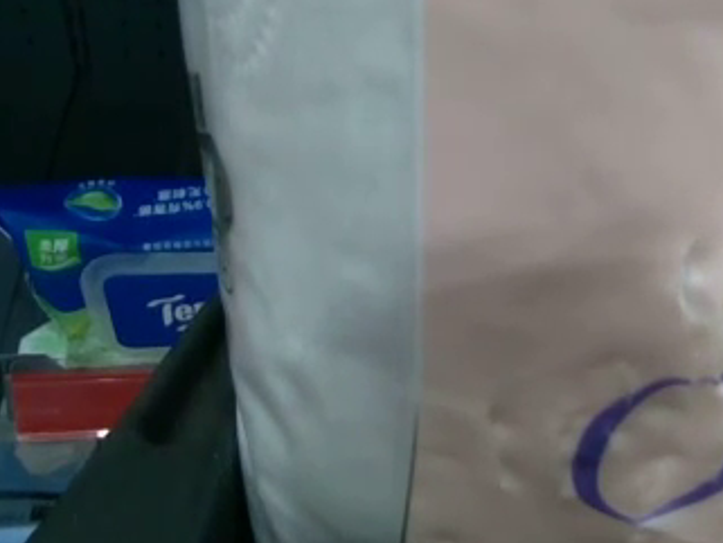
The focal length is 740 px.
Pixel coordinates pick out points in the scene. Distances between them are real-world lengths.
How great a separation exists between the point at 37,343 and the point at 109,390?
0.154 feet

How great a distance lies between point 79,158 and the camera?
1.746 feet

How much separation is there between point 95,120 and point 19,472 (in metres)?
0.391

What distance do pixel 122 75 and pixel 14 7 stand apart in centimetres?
8.6

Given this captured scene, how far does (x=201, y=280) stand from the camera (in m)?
0.369

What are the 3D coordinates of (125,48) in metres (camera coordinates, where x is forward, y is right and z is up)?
(0.601, -0.181, 0.173)

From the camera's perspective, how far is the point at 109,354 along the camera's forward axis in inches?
15.85

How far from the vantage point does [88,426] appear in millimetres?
424

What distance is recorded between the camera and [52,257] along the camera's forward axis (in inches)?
13.97

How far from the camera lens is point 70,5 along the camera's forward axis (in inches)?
22.83

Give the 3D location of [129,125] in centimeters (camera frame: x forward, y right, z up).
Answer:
(55.8, -16.4, 10.5)

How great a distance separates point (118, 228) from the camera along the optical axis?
35.8cm

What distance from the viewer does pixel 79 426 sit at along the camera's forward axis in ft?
1.390

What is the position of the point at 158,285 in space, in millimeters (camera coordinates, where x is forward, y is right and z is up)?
(369, -94, -6)

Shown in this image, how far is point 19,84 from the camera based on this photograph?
0.574m
